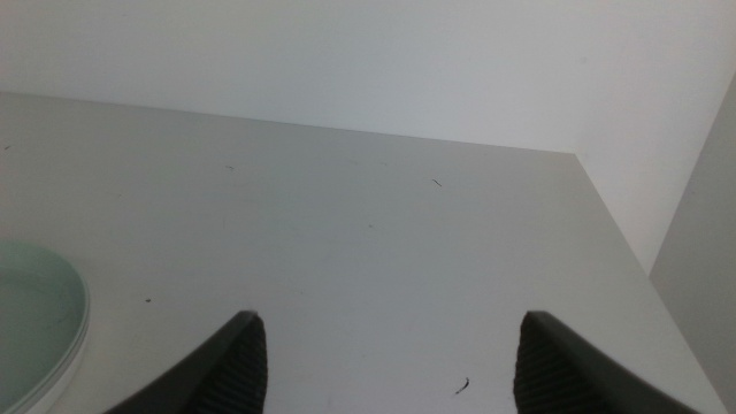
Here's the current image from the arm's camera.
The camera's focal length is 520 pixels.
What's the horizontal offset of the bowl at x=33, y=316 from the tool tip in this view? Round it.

I'd say 8 in left.

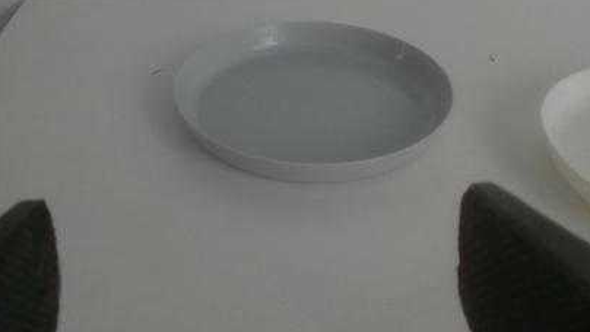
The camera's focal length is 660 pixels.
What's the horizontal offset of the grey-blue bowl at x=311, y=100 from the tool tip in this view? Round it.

I'd say 2 in right.

